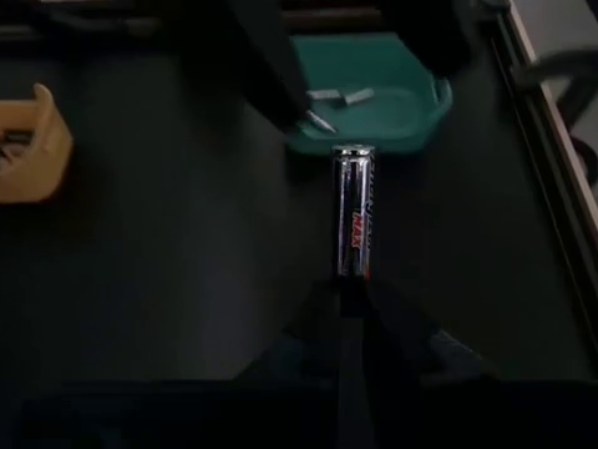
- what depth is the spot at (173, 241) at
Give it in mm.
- around 357 millimetres
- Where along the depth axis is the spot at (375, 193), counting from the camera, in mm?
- around 371 millimetres
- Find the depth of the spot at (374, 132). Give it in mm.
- around 359 millimetres
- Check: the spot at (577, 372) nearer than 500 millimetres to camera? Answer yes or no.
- yes
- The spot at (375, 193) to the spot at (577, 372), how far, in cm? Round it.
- around 21 centimetres
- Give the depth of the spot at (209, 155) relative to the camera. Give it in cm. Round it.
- around 40 centimetres
